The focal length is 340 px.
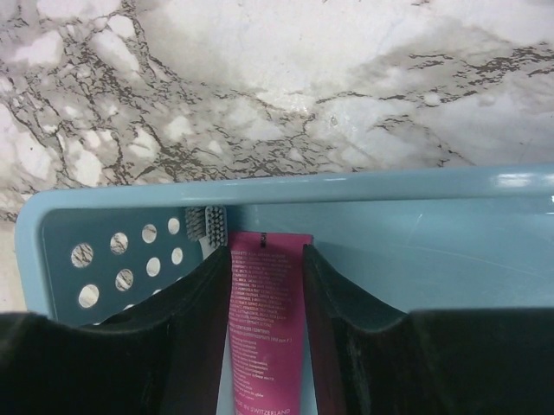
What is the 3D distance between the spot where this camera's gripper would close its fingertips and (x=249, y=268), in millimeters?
13

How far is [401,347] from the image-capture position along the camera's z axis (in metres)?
0.036

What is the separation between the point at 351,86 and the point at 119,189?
102mm

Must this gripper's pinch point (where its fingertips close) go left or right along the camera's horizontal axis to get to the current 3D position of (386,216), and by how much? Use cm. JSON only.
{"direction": "right", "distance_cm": 5.2}

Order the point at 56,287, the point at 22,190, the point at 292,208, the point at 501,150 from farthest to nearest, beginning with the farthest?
the point at 22,190 → the point at 292,208 → the point at 501,150 → the point at 56,287

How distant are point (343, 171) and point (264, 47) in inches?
2.60

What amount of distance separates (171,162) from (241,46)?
0.222 feet

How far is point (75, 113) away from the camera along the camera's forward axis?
19.4cm

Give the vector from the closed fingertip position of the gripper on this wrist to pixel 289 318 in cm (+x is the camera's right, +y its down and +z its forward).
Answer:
(1.0, 2.9, 0.4)

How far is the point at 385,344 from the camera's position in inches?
1.61

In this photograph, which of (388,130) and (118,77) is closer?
(388,130)

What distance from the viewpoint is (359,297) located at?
3.38 inches

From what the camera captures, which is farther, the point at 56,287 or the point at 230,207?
the point at 230,207

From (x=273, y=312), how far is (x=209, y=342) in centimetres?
5.8

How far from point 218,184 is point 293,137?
8.4 centimetres

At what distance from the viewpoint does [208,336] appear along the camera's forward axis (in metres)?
0.097

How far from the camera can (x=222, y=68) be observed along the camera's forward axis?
16.0 cm

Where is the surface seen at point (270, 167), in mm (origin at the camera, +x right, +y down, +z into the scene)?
(-4, -20, 160)

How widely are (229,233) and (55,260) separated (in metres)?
0.077

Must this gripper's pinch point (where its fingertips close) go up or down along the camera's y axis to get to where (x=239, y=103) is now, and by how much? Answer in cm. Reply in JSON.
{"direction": "up", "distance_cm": 7.0}

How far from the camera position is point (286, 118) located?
0.154 m

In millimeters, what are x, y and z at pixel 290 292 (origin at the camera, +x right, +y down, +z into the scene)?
(5, 37, 153)

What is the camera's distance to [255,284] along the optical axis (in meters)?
0.155

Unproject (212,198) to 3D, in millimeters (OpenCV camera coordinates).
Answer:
(-15, -3, 78)

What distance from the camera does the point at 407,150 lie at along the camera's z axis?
13.9 centimetres

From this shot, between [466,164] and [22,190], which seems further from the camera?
[22,190]

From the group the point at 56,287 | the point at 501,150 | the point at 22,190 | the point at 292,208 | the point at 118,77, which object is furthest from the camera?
the point at 22,190
